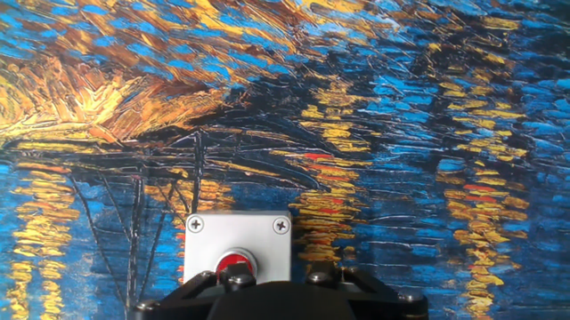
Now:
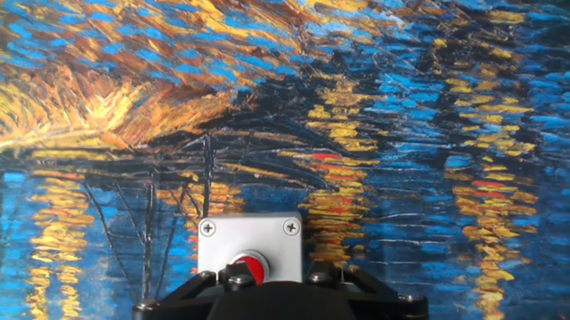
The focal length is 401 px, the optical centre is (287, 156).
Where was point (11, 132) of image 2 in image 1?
out of view
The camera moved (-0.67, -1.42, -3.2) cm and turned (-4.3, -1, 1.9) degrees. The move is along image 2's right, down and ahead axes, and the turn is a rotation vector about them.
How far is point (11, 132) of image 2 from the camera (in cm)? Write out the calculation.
In image 1: out of view, so can't triangulate
Estimated depth: about 37.7 cm
